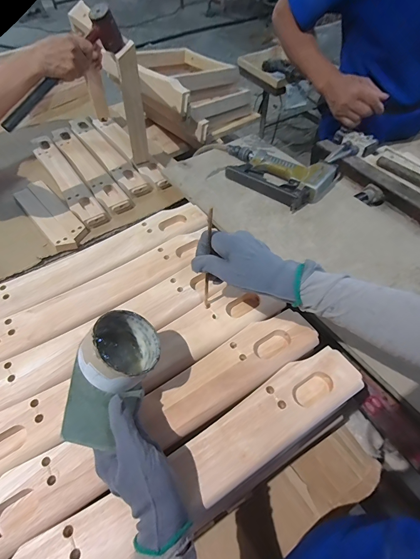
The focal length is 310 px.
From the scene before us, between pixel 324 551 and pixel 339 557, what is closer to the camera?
pixel 339 557

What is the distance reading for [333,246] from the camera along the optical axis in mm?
579

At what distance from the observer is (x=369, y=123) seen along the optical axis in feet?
3.382

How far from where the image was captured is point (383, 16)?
30.53 inches

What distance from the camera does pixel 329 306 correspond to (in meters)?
0.332

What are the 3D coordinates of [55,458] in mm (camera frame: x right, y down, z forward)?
(-183, 213, 352)

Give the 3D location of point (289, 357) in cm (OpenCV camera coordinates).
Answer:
(10.9, 10.8, 43.2)

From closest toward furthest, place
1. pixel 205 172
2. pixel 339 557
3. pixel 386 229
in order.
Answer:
pixel 339 557, pixel 386 229, pixel 205 172

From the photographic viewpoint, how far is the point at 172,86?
0.916 meters

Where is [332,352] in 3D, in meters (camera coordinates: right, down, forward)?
(0.166, 0.101, 0.434)

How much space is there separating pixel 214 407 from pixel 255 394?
0.056 metres

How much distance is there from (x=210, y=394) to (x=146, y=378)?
0.085m

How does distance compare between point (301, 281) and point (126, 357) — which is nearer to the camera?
point (301, 281)

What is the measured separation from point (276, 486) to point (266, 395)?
0.259 m

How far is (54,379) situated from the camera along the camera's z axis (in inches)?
16.14

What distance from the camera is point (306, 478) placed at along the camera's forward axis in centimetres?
55.0

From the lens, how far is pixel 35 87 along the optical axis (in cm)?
60.5

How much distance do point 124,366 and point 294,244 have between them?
37.3cm

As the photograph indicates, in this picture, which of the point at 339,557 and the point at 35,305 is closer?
the point at 339,557

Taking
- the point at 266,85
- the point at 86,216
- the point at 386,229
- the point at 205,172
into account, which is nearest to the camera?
the point at 386,229

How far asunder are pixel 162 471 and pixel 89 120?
120.7 centimetres

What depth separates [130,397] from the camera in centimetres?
34.9

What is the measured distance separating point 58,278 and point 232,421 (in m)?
0.367
